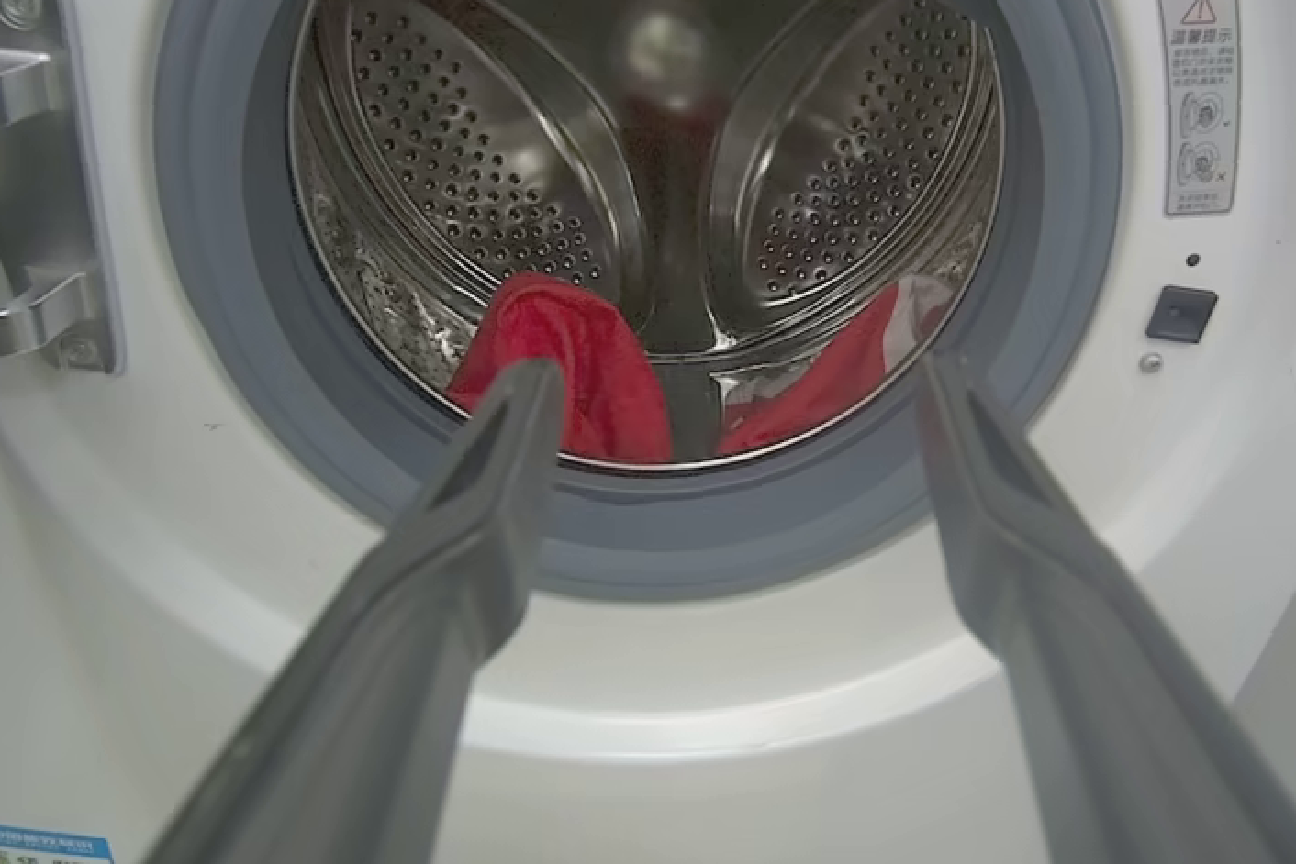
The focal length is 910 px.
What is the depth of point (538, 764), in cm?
42.1
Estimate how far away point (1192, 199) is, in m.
0.331
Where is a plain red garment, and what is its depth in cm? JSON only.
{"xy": [553, 323], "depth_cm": 52.9}
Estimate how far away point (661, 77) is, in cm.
68.8
